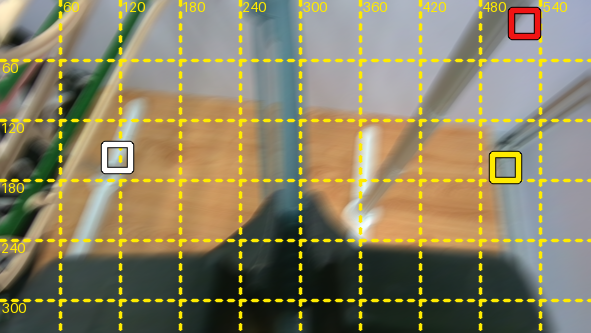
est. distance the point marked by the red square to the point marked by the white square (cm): 75
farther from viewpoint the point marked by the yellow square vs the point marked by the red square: point marked by the yellow square
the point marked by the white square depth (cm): 63
